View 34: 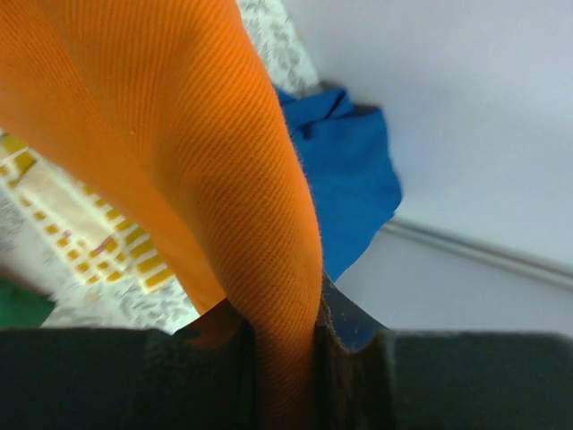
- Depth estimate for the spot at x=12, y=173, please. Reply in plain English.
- About 28.0 centimeters.
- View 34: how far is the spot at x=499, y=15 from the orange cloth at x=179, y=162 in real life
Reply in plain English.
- Somewhere around 33.2 centimeters.
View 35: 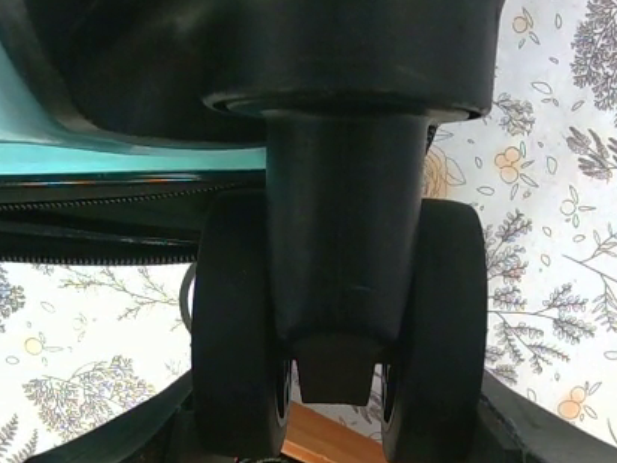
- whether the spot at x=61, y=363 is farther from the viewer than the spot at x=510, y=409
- Yep
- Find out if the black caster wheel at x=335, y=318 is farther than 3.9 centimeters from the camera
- Yep
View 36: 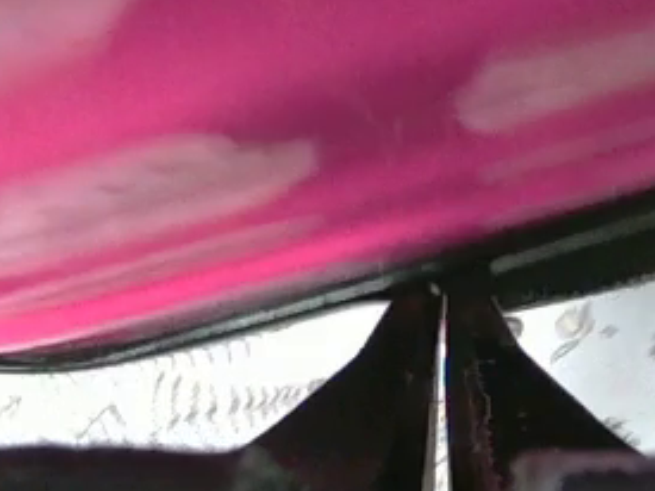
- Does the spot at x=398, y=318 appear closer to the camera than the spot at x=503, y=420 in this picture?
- Nope
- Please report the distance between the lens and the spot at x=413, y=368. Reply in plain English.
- About 10.4 centimeters from the camera.
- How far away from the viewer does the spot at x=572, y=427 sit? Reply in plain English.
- I'd say 8.6 centimeters.
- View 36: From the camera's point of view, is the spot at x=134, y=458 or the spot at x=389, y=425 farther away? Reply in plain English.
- That's the spot at x=389, y=425.
